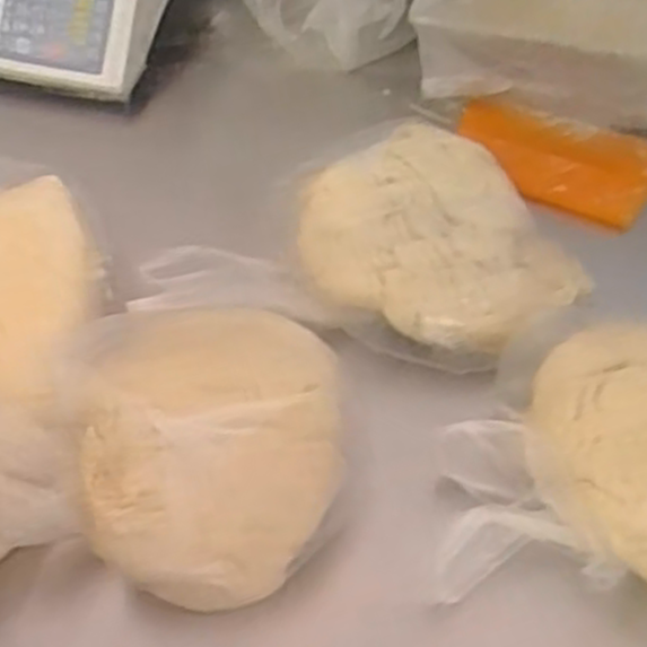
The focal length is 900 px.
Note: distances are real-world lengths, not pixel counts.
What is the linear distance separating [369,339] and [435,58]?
0.28 metres

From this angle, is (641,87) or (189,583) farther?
(641,87)

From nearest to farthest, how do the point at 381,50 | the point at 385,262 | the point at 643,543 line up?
the point at 643,543 → the point at 385,262 → the point at 381,50

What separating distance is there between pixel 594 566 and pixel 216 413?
0.24m

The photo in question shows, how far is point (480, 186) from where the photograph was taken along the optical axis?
69.7 centimetres

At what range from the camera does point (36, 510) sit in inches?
21.47

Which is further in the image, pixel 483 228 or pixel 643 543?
pixel 483 228

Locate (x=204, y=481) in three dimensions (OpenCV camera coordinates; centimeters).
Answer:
(-6.7, 9.0, 52.1)

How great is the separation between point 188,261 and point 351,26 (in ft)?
0.94

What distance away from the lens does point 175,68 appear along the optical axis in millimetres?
909

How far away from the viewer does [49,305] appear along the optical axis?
628 mm

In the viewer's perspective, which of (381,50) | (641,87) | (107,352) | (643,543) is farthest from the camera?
(381,50)

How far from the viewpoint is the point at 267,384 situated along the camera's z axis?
54.8 centimetres

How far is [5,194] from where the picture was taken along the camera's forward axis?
2.289 ft

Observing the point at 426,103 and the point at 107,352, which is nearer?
the point at 107,352

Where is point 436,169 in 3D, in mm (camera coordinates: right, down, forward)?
(88, -120, 698)

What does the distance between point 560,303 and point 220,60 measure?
0.46 meters

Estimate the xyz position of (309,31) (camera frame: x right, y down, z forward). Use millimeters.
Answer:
(-13, -276, 849)

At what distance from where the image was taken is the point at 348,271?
0.66 metres

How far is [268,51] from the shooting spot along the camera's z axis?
88.9cm

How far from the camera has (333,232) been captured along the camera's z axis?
0.68 m

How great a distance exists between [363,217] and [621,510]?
288mm

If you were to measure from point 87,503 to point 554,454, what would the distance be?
274 millimetres
